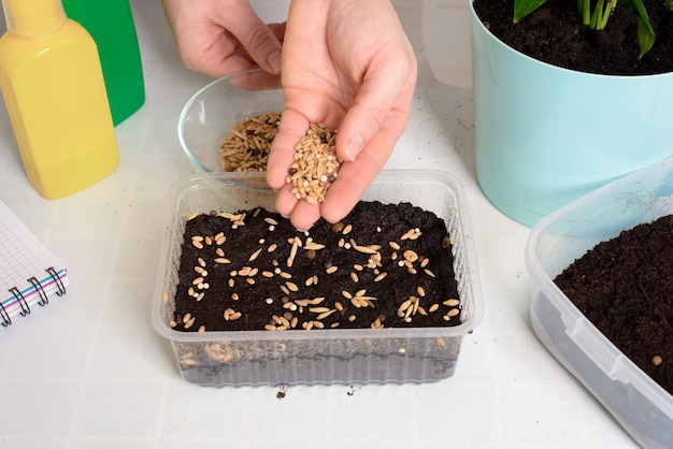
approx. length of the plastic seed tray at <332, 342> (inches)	7
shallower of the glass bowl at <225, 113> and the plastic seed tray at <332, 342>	plastic seed tray
